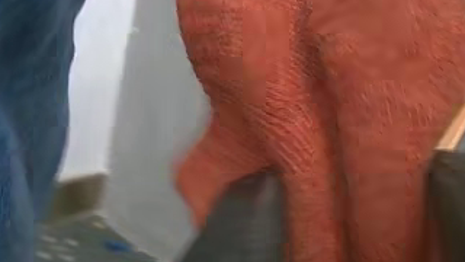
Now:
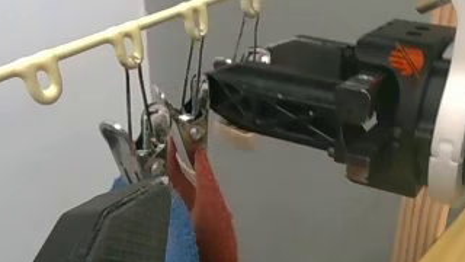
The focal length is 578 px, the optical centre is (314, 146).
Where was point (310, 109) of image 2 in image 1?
moved
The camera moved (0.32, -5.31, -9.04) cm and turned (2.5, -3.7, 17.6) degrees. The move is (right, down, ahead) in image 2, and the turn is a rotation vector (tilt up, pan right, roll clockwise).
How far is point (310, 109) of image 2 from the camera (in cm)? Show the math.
In image 1: it moved, so can't triangulate
Estimated depth ≈ 20.6 cm
